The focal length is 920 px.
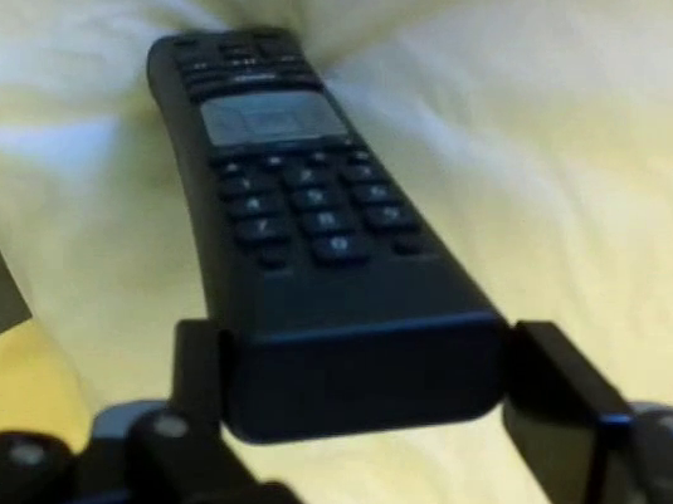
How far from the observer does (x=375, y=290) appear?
0.539ft

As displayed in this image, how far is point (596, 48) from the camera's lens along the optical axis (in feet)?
1.00

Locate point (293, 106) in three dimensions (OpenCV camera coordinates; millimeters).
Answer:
(-11, -37, 239)

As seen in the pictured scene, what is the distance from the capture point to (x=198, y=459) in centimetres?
11.3

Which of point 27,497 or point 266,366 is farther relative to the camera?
point 266,366

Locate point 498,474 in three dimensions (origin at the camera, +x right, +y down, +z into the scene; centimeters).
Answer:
(5.8, 8.1, 34.7)

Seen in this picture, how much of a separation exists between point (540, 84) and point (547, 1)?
0.03m

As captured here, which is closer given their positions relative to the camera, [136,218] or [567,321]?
[136,218]

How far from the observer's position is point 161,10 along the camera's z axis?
0.29 meters

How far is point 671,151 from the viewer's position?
1.030ft

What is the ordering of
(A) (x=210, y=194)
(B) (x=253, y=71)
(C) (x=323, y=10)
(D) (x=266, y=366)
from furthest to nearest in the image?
(C) (x=323, y=10), (B) (x=253, y=71), (A) (x=210, y=194), (D) (x=266, y=366)

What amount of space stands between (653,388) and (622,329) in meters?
0.03

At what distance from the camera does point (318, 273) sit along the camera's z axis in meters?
0.17

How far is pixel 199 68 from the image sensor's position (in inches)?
10.26

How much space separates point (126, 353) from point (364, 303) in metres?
0.19

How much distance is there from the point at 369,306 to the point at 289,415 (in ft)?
0.08

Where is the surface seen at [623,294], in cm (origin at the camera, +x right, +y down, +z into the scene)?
(9.4, 1.5, 32.6)

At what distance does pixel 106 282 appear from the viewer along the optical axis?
0.32 meters

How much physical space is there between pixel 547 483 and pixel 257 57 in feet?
0.53

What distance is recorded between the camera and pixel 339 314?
157 millimetres

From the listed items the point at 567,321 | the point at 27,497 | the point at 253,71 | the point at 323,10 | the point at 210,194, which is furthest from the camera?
the point at 567,321

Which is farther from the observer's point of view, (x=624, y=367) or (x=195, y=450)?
(x=624, y=367)
